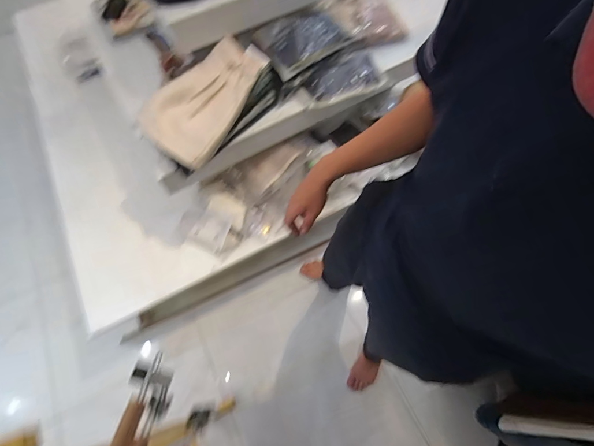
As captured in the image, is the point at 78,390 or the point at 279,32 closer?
the point at 279,32

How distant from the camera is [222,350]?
4.379ft

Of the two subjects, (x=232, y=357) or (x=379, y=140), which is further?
(x=232, y=357)

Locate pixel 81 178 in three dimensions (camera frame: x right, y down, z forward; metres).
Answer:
(-1.048, -0.215, 1.610)

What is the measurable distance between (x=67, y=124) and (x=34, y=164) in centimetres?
37.5

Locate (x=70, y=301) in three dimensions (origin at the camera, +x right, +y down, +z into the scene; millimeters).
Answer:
(-969, 335, 1413)

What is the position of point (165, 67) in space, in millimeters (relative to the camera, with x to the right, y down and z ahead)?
(-449, -532, 1129)

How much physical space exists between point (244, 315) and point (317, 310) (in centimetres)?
31.2

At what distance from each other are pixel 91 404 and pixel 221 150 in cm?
104.5

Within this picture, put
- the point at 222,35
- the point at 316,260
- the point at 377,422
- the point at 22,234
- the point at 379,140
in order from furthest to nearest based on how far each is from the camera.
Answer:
the point at 22,234 → the point at 316,260 → the point at 377,422 → the point at 222,35 → the point at 379,140

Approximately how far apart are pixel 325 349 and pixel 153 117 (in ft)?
3.471

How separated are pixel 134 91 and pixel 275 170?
633 mm

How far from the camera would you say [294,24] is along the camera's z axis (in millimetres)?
1100

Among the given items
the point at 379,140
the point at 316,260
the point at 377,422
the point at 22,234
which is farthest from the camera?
the point at 22,234

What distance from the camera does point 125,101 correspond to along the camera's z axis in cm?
126.6

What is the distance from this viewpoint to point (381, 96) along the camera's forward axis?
135.5 cm

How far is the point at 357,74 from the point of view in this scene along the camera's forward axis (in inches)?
45.98

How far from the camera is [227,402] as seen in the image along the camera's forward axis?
4.083 ft

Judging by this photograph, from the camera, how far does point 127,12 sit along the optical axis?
132.1 centimetres

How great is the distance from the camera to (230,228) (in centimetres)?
122.0

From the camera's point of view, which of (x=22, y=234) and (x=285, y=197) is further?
(x=22, y=234)

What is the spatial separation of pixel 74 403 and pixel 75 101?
1.374m

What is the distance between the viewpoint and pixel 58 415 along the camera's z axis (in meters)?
1.213
